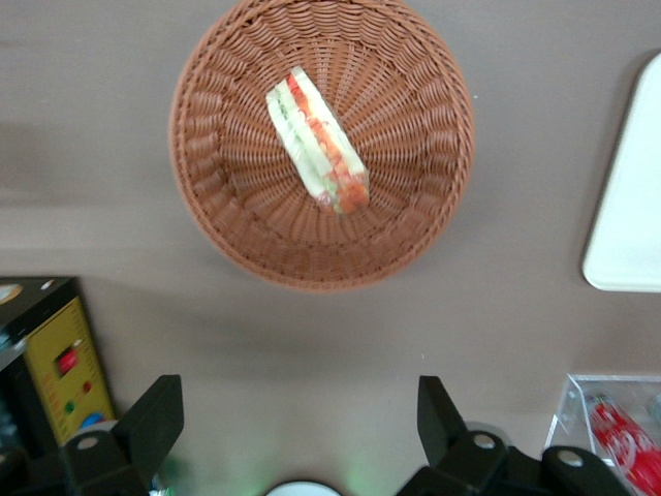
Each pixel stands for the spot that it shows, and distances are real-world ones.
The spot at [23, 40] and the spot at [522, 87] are 505 mm apart.
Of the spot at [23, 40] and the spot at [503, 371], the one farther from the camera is the spot at [503, 371].
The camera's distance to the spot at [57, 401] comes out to 455 mm.
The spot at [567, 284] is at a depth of 493 mm.
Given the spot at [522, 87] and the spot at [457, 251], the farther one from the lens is the spot at [457, 251].
